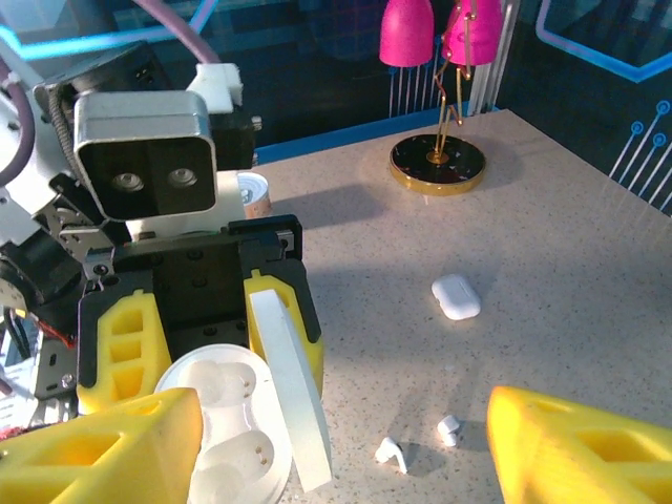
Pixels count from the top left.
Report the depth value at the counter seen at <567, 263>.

52.9 centimeters

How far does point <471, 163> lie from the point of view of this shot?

65.9 centimeters

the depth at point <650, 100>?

57.4 centimeters

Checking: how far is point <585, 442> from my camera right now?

6.9 centimeters

